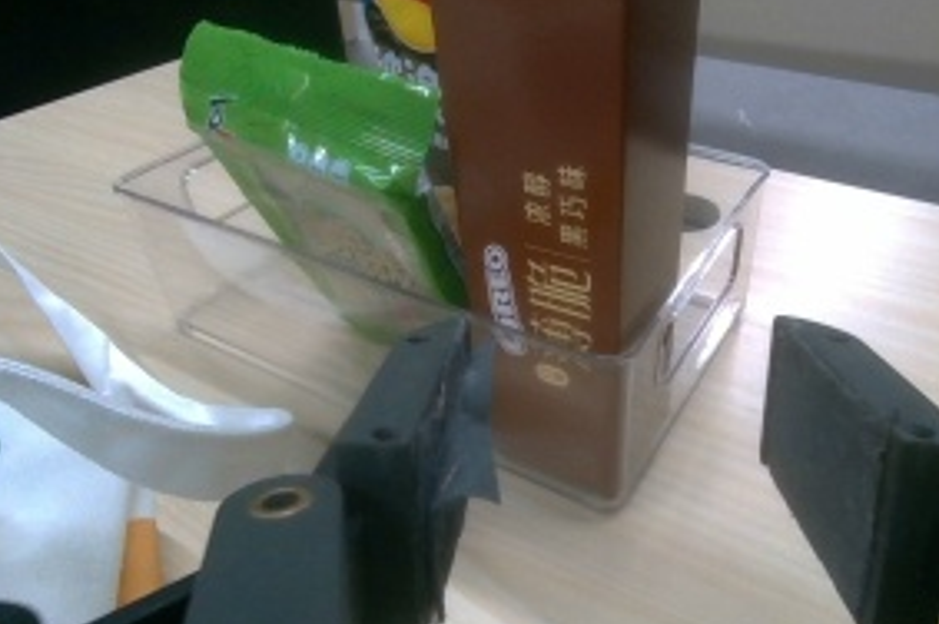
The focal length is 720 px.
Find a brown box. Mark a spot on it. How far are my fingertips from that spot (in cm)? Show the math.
Where the fingertips would meet: at (614, 383), depth: about 11.2 cm
Brown box: at (565, 1), depth: about 16.3 cm
Ahead = object depth - fingertip depth = 16.3 - 11.2 = 5.1 cm
Right of the fingertips: about -0.7 cm
Down from the fingertips: about -8.3 cm
Distance = sqrt(ahead^2 + right^2 + down^2) = sqrt(5.1^2 + (-0.7)^2 + (-8.3)^2) = 9.8 cm
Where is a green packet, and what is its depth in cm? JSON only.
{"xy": [316, 127], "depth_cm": 22.1}
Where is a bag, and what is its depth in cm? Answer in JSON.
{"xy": [11, 459], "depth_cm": 24.1}
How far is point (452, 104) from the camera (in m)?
0.19
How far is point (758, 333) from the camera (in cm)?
35.0
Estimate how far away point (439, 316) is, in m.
0.25
